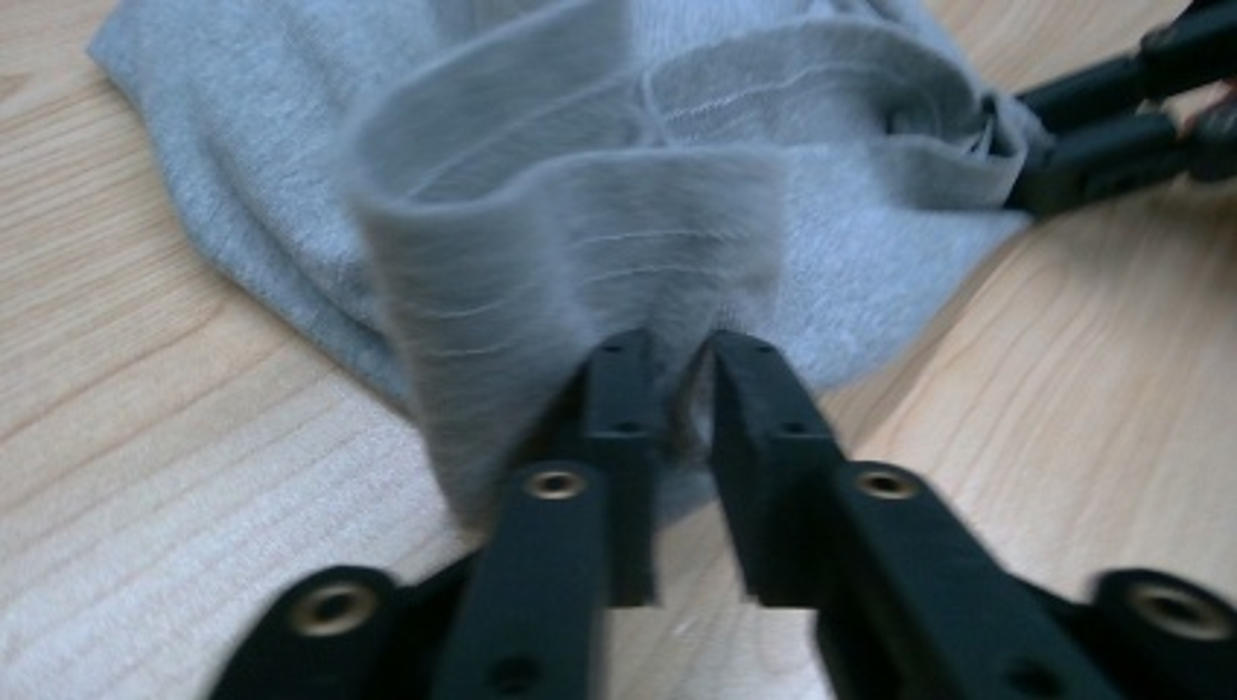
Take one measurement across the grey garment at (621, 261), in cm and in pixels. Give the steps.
Real span ≈ 18.5 cm
Edge pixels: (214, 261), (978, 261)
Apparent span = 978 - 214 = 764 px
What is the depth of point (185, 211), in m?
0.13
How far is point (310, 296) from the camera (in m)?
0.12
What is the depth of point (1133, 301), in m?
0.19
